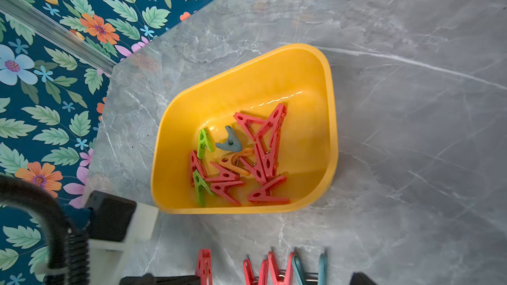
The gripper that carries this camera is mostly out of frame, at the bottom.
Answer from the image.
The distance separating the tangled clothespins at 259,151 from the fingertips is 0.182 m.
